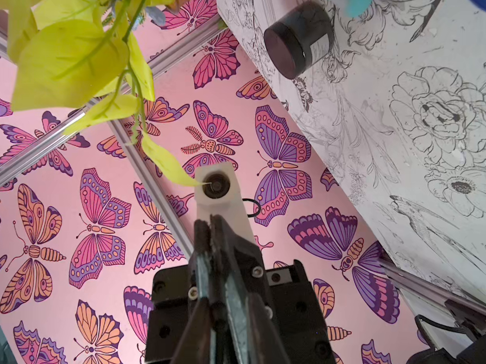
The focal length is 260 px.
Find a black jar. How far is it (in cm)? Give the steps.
Pixel: (300, 40)
Endpoints: (283, 16), (312, 54)
Apparent size = √((312 - 283)² + (54 - 16)²) = 48 px
Physical size ≈ 5.6 cm
Depth = focal length × physical size / apparent size = 260 × 5.6 / 48 = 30.3 cm
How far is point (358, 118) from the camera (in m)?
0.384
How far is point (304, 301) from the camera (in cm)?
15.4
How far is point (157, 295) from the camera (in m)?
0.170
